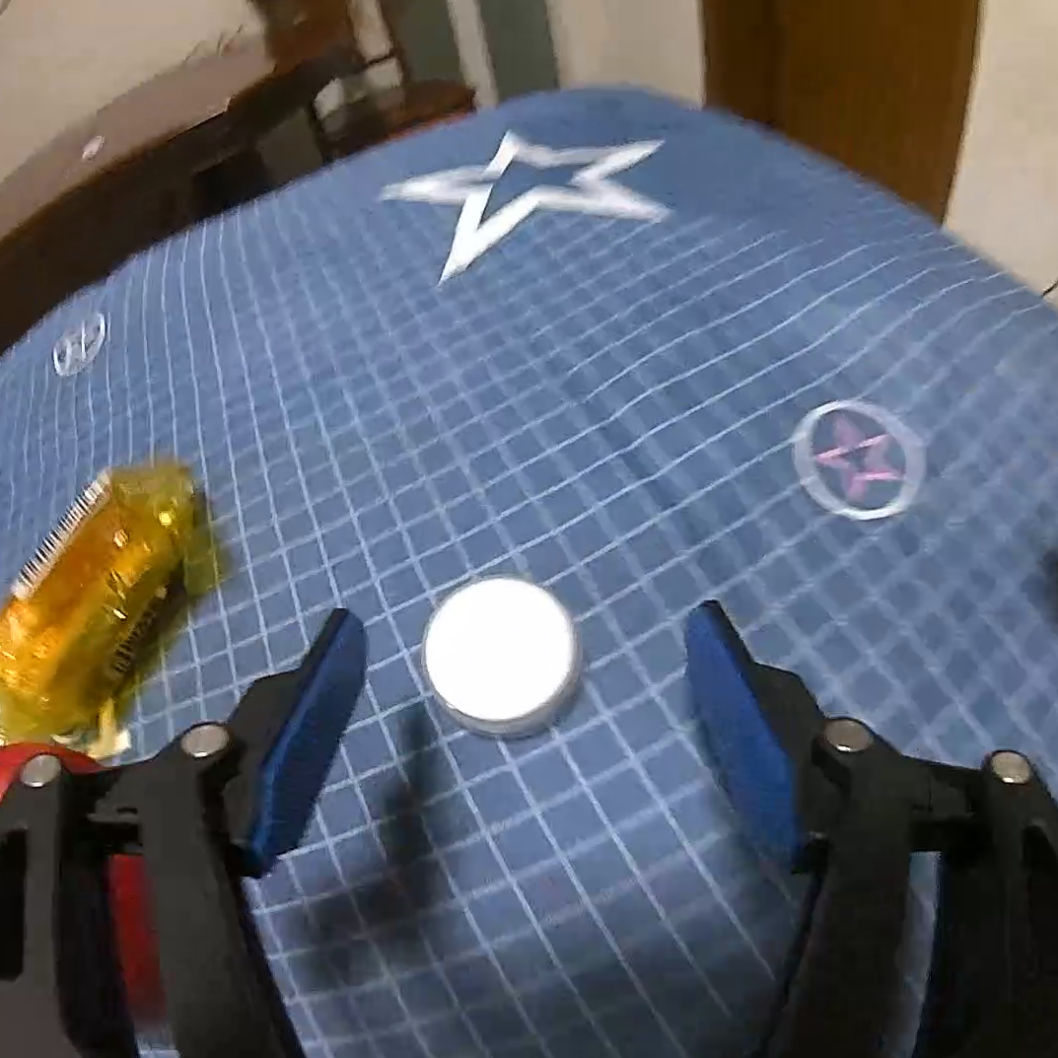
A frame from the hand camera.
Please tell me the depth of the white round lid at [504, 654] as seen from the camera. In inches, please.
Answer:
Approximately 5.4 inches.
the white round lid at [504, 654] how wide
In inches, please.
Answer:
Approximately 1.5 inches.
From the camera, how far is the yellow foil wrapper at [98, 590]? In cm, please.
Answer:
Approximately 14.5 centimeters.
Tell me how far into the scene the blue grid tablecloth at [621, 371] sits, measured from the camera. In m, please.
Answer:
Approximately 0.200 meters.
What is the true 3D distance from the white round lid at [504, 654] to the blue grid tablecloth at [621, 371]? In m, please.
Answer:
Approximately 0.105 meters.
